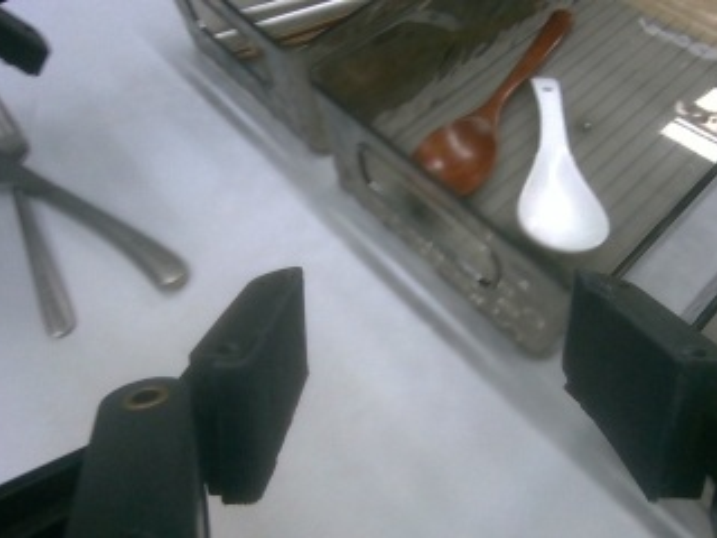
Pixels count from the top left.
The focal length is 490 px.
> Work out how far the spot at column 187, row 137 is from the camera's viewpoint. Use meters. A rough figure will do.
about 0.31 meters
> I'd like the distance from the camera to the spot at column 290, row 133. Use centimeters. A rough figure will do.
about 30 centimeters
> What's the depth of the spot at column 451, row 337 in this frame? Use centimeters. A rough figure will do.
about 23 centimeters
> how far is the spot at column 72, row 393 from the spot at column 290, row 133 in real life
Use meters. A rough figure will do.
about 0.18 meters
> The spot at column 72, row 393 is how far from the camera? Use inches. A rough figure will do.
about 10 inches
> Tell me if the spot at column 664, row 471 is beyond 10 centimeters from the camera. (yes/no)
no
